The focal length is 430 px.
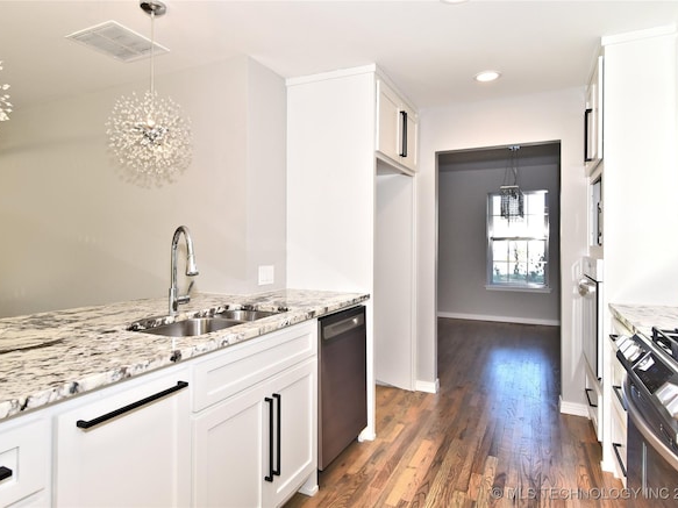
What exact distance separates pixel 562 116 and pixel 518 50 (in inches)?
35.5

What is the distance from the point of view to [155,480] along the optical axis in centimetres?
129

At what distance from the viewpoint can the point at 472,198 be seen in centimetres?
709

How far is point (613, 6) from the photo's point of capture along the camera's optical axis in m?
2.07

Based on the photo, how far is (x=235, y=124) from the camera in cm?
268

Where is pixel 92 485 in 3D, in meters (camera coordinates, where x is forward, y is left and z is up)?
(1.11, 0.64, -0.60)

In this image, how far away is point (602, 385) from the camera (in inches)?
94.8

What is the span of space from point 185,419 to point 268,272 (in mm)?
1511

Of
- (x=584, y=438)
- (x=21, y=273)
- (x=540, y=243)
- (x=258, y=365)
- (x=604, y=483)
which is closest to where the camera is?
(x=258, y=365)

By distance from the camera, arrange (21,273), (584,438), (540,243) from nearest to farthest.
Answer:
(584,438)
(21,273)
(540,243)

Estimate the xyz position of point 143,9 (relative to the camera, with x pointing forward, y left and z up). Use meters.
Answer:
(2.08, 0.94, 1.18)

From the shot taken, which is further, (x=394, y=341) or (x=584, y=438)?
(x=394, y=341)

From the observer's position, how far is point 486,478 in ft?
7.56

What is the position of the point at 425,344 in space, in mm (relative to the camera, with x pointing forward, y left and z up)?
(3720, -740, -781)

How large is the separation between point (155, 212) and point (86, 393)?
6.95 feet

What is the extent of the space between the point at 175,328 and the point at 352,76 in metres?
1.92

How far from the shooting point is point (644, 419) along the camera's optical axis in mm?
1351

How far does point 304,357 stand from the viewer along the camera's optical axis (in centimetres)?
209

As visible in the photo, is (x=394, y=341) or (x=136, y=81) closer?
(x=136, y=81)

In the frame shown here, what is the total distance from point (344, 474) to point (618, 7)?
8.97 ft

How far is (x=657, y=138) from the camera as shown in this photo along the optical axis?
89.8 inches

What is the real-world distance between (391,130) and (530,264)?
474cm

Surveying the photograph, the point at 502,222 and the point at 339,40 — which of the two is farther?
the point at 502,222
